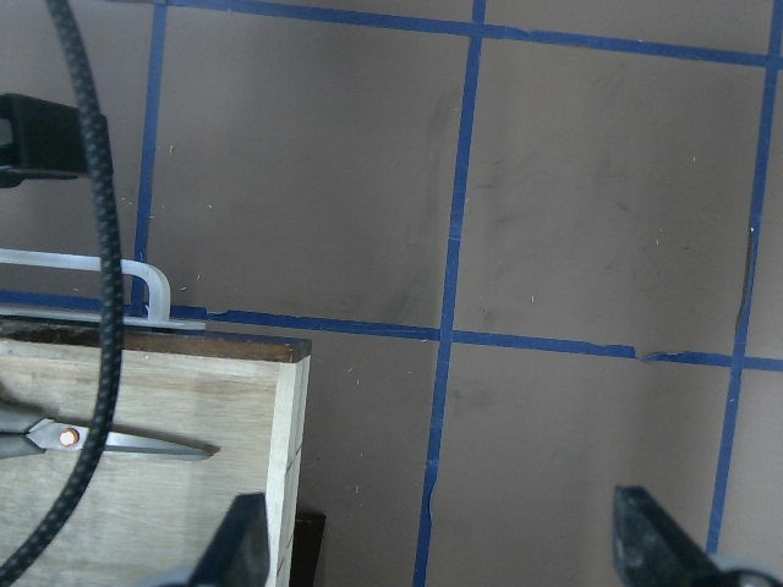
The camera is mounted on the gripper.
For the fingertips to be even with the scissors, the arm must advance 0.155 m.
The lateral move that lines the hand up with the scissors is 0.221 m to the left.
